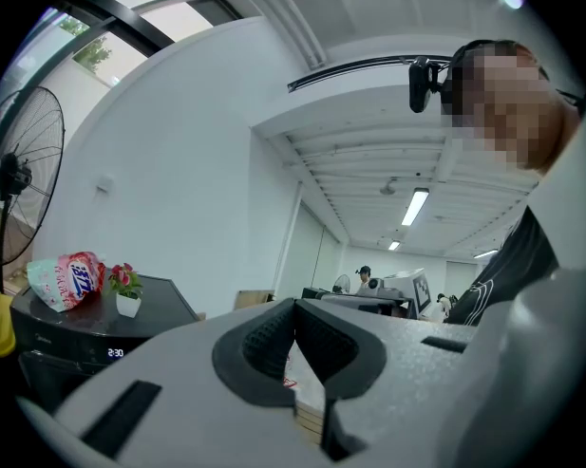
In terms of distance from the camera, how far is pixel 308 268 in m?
3.12

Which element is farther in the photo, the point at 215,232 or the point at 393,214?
the point at 393,214

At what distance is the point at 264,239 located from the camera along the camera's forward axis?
173.4 cm

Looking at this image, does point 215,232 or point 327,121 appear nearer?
point 215,232

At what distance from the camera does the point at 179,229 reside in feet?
2.98

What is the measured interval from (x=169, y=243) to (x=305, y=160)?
201.1 centimetres

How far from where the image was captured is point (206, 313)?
1.13 m

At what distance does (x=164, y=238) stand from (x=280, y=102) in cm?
165.8

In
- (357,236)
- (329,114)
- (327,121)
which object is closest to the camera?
(329,114)

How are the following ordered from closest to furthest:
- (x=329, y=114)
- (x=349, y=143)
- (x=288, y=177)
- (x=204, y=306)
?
(x=329, y=114)
(x=204, y=306)
(x=349, y=143)
(x=288, y=177)

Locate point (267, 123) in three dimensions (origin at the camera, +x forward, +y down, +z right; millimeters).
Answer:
(1244, -1137, -263)

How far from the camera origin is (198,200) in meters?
1.01

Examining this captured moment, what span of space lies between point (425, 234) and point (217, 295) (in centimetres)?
451.0

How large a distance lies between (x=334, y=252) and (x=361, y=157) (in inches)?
132.94

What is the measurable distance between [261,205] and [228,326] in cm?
163.6

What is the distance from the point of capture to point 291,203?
2137 millimetres

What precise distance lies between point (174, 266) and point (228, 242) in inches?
20.66

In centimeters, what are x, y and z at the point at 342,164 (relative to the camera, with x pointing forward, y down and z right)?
(190.9, -101.1, 72.3)

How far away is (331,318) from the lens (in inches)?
2.99

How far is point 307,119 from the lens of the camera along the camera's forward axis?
1099mm

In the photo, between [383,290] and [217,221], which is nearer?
[383,290]

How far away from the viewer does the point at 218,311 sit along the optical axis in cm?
124.1

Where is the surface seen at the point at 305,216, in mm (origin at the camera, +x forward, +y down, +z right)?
(2751, -332, 240)
